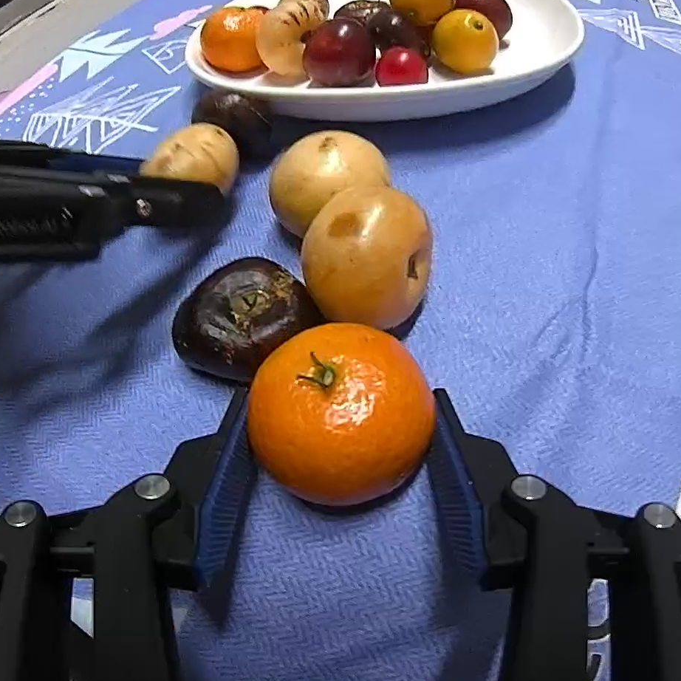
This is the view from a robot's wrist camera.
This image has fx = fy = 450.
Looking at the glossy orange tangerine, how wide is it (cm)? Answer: 4.3 cm.
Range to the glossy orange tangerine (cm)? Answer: 9.1 cm.
